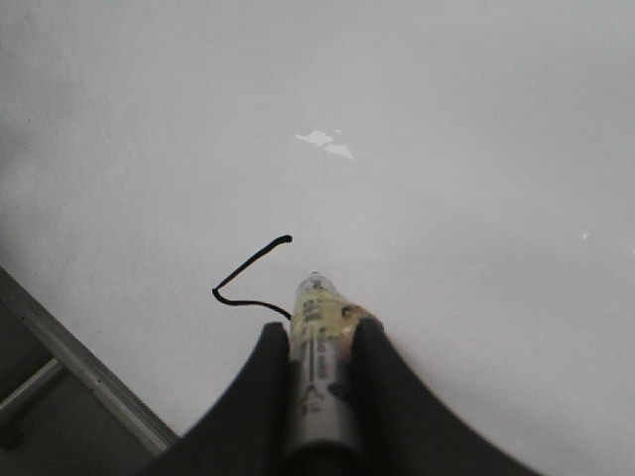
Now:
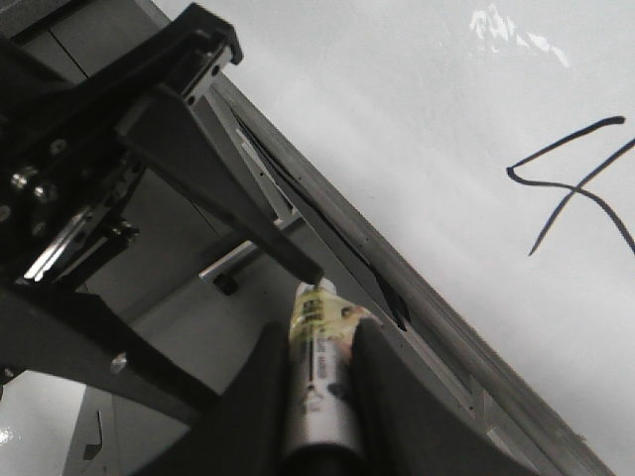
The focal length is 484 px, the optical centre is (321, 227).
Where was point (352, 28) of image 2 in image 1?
[60, 155]
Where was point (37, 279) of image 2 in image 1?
out of view
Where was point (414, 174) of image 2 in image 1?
[135, 302]
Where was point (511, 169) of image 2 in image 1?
[216, 290]
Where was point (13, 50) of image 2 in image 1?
moved
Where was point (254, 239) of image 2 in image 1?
moved
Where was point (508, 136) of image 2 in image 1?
[209, 258]
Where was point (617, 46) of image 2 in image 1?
[275, 174]
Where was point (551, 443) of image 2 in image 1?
out of view
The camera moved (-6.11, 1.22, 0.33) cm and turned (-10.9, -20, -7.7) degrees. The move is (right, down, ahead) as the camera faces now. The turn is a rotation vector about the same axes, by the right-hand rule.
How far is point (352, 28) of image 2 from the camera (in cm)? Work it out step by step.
Match in image 1: (60, 155)
Lens distortion: small
Corrected for the turn = (60, 155) rotated by (10.9, 20, 7.7) degrees = (259, 48)
Parallax in x = 259 - 352 = -93 px
Pixels from centre = 259 - 321 = -62 px
Depth = (focal length × move right - pixels from centre × move ahead) / parallax = (484 × (-6.11) - (-62) × 0.33) / (-93) = (-2957.24 - (-20.46)) / (-93) = -2936.78 / (-93) = 31.6 cm
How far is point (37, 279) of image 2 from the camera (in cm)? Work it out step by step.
Match in image 1: out of view, so can't triangulate
Depth by eye ≈ 14.5 cm
